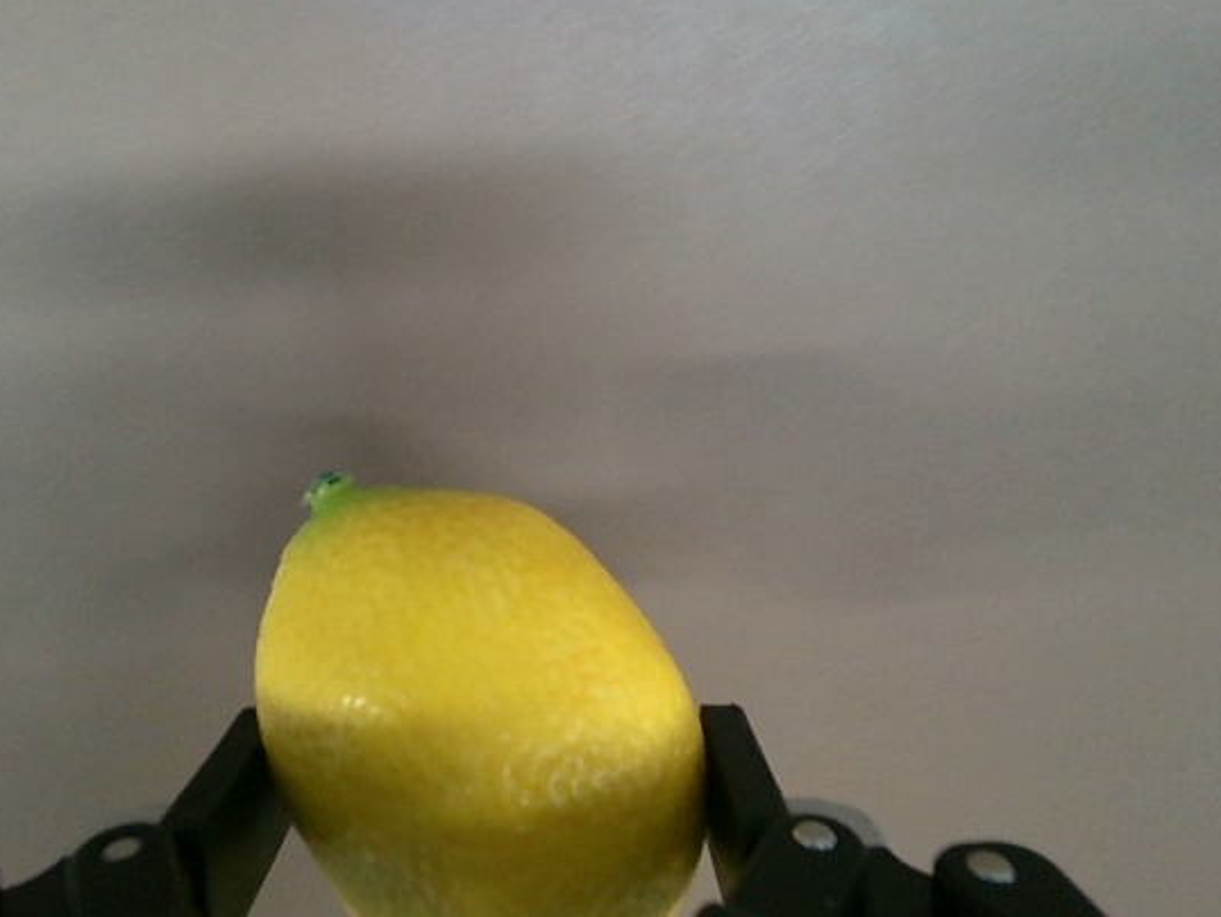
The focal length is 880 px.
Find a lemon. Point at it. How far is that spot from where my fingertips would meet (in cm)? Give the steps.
Where the fingertips would meet: at (494, 732), depth ≈ 16.4 cm
Lemon: at (480, 716), depth ≈ 10.9 cm
Forward = object depth - fingertip depth = 10.9 - 16.4 = -5.5 cm
Right of the fingertips ≈ 0.2 cm
Down from the fingertips ≈ -2.2 cm
Straight-line distance = √(forward² + right² + down²) = √((-5.5)² + 0.2² + (-2.2)²) = 5.9 cm
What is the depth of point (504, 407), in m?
0.217
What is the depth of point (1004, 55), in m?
0.187
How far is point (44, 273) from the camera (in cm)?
20.8
